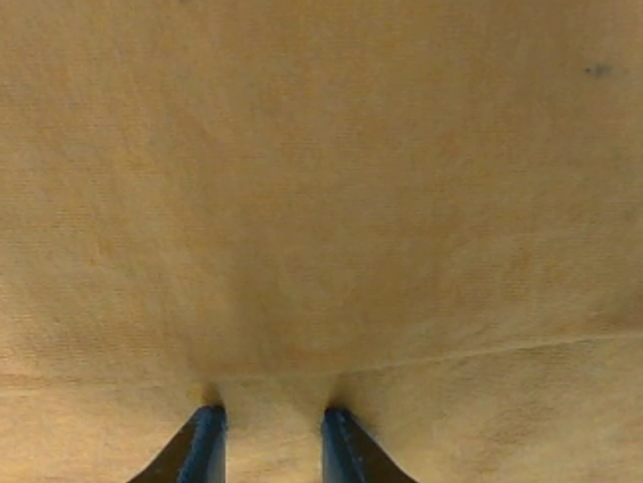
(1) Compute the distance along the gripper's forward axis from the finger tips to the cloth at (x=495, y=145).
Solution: 0.3 inches
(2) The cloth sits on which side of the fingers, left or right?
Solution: Right
